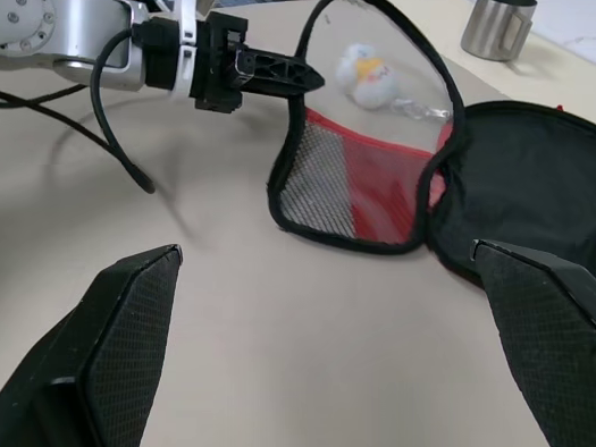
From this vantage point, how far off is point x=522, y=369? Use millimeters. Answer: about 85 mm
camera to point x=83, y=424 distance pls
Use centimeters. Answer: about 6.1 cm
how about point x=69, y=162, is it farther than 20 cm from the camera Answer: yep
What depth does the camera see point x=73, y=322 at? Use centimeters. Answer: about 6.6 cm
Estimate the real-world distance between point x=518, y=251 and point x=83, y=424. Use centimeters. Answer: about 8.4 cm
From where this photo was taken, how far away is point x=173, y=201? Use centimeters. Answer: about 33.1 cm
